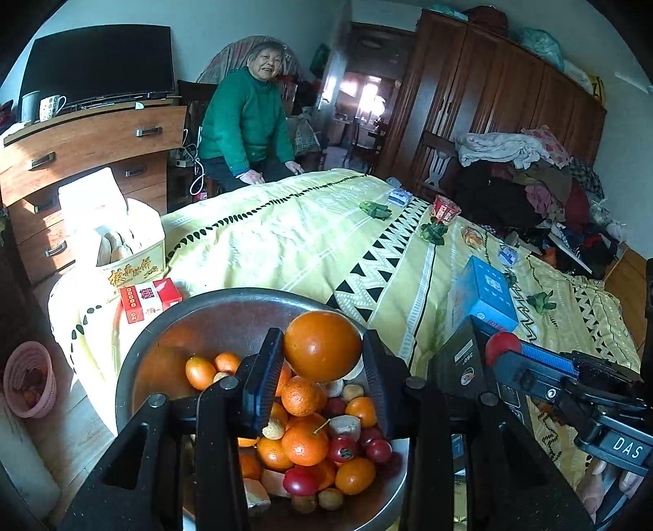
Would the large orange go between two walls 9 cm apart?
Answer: yes
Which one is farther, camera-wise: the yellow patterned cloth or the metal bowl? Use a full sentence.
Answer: Comparing the yellow patterned cloth with the metal bowl, the object at greater depth is the yellow patterned cloth.
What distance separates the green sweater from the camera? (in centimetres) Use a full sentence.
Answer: The green sweater appears at a camera distance of 97.4 cm.
